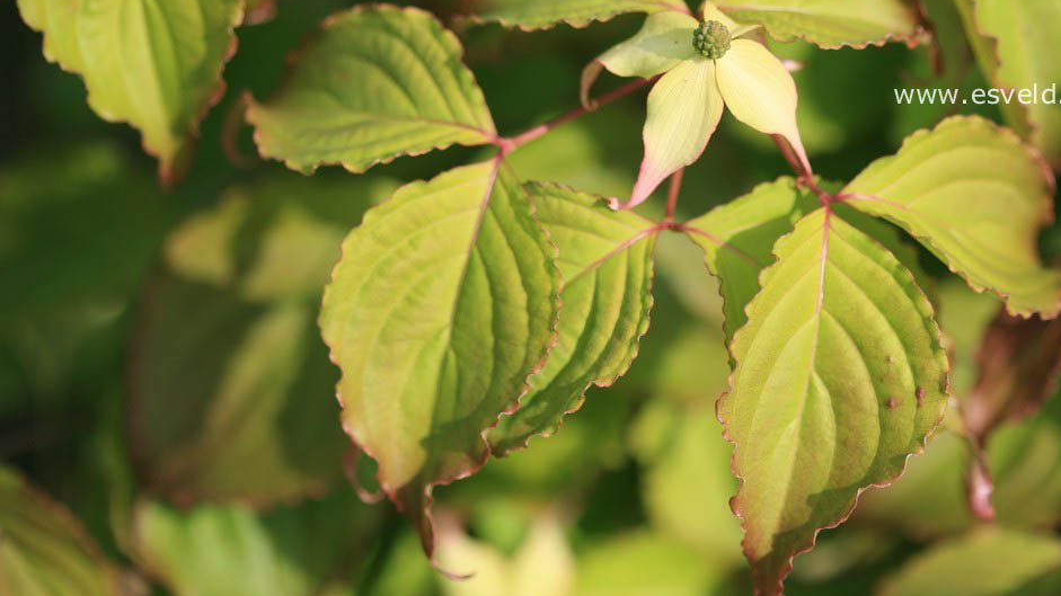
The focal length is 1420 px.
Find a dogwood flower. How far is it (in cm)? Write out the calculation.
Pixel: (699, 89)
Edge pixels: (582, 95), (793, 85)
Size in the image = √((793 - 582)² + (95 - 85)²) = 211 px
Physical size ≈ 4.0 cm
Depth = focal length × physical size / size in the image = 1420 × 4.0 / 211 = 26.9 cm
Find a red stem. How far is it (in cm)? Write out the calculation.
Pixel: (571, 115)
Edge pixels: (498, 150), (655, 78)
Size in the image = √((655 - 498)² + (150 - 78)²) = 173 px
Physical size ≈ 3.6 cm
Depth = focal length × physical size / size in the image = 1420 × 3.6 / 173 = 29.5 cm
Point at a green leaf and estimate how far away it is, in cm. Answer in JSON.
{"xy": [824, 391], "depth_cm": 27.8}
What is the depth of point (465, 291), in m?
0.290
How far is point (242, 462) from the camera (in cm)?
39.5
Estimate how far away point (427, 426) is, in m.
0.287
